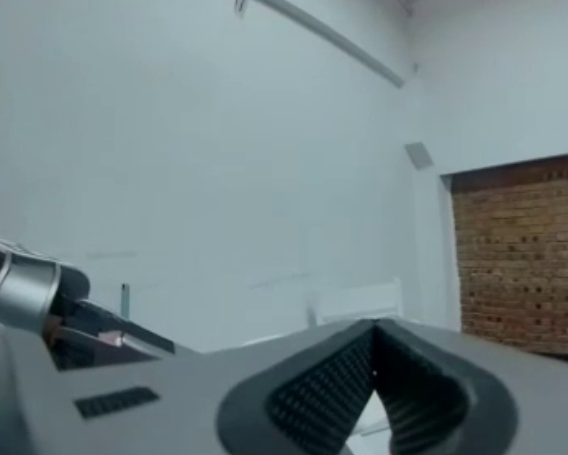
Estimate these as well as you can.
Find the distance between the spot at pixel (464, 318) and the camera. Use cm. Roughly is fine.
Approx. 153 cm
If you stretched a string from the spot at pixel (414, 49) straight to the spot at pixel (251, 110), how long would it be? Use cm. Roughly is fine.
Approx. 165 cm
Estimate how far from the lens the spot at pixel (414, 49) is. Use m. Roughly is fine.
Approx. 1.53 m
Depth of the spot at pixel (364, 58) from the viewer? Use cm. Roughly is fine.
Approx. 128 cm
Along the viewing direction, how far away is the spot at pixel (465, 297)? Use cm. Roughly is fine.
Approx. 151 cm
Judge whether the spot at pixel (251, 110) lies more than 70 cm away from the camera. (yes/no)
Yes
